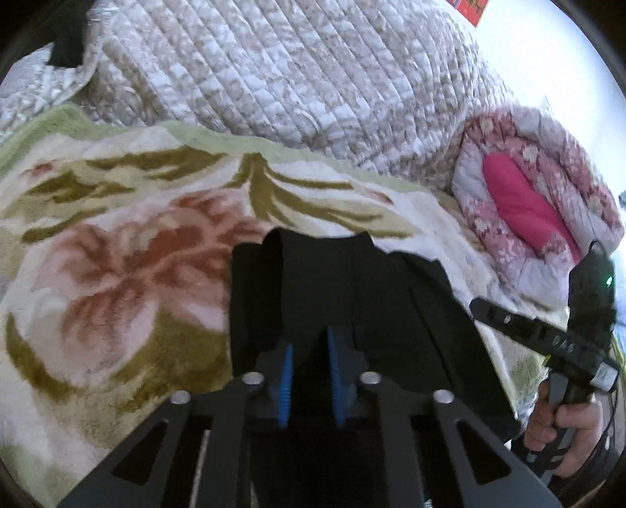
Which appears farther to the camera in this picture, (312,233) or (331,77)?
(331,77)

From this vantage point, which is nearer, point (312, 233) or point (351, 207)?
point (312, 233)

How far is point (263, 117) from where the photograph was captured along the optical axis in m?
0.348

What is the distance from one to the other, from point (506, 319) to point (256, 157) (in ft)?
1.122

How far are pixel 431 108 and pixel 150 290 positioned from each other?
59.4cm

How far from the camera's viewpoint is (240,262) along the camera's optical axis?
6.55 inches

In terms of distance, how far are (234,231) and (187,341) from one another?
10.6cm

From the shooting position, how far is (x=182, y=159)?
0.252 metres

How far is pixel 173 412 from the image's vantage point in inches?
2.24

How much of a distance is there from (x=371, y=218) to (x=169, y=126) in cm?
30.9

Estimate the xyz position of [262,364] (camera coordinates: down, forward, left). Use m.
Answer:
(0.039, 0.091, 0.019)

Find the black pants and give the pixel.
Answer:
[352,297]

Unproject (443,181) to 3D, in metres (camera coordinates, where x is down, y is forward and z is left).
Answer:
(-0.235, 0.548, -0.360)

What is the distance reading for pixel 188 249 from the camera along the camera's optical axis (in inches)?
6.50

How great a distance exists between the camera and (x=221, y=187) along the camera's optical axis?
9.51 inches

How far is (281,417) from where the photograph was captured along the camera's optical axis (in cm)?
6.6

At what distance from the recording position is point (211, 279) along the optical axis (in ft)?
0.510

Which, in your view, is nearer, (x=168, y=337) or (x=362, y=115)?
(x=168, y=337)
